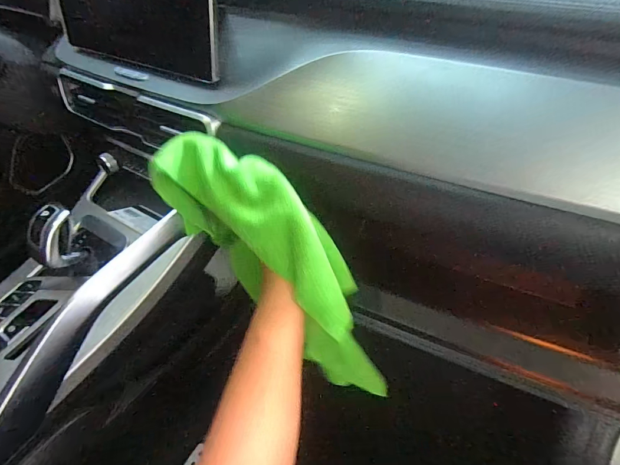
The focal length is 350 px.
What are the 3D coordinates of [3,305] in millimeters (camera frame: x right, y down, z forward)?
(-403, 97, 443)

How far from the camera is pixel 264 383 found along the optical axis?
324mm

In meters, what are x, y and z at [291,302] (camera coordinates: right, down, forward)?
(-0.019, 0.069, 0.348)

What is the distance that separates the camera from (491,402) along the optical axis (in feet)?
1.971

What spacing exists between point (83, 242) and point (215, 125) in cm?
28.8

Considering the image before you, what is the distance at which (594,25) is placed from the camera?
0.264 m

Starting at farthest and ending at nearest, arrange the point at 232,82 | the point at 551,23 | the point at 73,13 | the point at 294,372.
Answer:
1. the point at 73,13
2. the point at 232,82
3. the point at 294,372
4. the point at 551,23

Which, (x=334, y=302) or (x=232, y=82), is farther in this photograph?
(x=232, y=82)

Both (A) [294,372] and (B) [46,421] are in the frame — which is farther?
(B) [46,421]

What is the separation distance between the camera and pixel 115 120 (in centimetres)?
48.1

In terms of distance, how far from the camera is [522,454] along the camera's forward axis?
55.5 centimetres

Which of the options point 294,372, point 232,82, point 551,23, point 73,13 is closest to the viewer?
point 551,23

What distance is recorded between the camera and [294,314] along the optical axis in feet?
1.146

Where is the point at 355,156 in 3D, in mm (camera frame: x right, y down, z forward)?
(42, -71, 335)

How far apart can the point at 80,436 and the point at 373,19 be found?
23.91 inches

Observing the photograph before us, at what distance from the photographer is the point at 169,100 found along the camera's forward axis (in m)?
0.401

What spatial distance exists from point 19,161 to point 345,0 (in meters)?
1.014

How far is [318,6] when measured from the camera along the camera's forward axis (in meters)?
0.343

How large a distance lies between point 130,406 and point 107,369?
76 mm

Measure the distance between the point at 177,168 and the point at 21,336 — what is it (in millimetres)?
304

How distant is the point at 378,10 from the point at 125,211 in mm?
423

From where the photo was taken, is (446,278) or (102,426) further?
(102,426)

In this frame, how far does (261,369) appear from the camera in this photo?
1.071 ft
